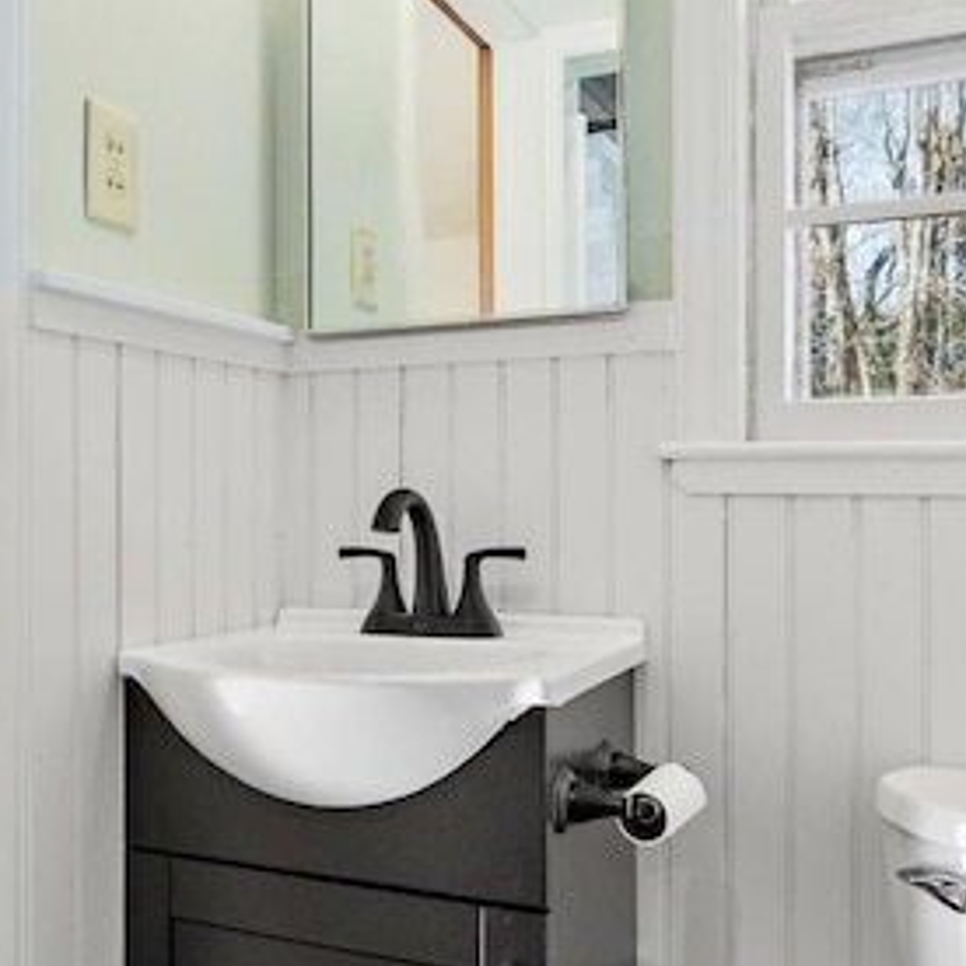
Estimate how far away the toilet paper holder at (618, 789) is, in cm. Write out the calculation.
Opposite edges: (549, 780), (707, 806)
Actual size ≈ 14.4 cm
Size in pixels = sqrt((707 - 549)^2 + (806 - 780)^2) = 160 px
Focal length ≈ 1170 px
Distance = focal length * actual size / size in pixels = 1170 * 14.4 / 160 = 105.3 cm
